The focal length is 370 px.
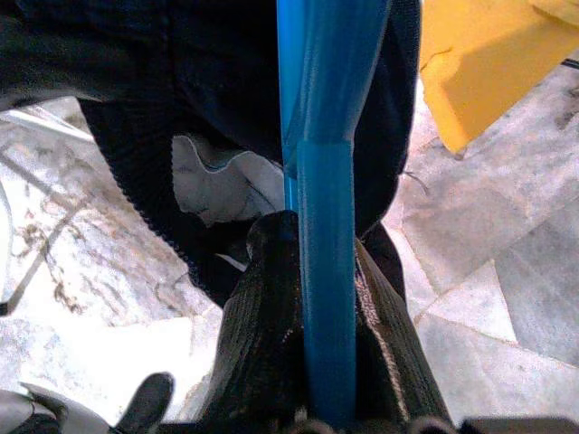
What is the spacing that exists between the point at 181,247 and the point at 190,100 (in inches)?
2.74

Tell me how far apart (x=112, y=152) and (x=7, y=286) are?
84.3cm

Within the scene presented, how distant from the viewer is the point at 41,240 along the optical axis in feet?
2.739

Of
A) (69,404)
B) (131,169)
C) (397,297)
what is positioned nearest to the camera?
(397,297)

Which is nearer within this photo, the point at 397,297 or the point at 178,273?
the point at 397,297

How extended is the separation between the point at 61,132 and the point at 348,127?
794 millimetres

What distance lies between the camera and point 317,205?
56 mm

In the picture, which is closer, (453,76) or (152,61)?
(152,61)

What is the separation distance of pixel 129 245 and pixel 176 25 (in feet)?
2.510

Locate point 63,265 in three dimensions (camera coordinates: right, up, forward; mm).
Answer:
(-499, -114, 800)

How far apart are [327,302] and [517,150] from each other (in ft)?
3.093

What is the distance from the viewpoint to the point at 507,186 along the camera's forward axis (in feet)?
2.602

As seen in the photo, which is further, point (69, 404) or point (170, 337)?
point (170, 337)

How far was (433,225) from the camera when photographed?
769 mm

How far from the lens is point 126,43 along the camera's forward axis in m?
0.120

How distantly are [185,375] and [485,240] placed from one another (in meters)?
0.643

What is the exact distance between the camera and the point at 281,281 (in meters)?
0.067

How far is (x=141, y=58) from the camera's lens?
125 millimetres

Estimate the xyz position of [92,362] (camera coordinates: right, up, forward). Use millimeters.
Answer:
(-381, -286, 701)

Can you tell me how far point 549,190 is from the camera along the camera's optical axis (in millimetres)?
779

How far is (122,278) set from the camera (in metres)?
0.771

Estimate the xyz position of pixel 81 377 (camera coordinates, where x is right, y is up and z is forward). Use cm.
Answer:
(-39.6, -31.1, 69.0)

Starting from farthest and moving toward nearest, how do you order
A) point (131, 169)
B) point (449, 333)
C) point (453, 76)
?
1. point (449, 333)
2. point (453, 76)
3. point (131, 169)
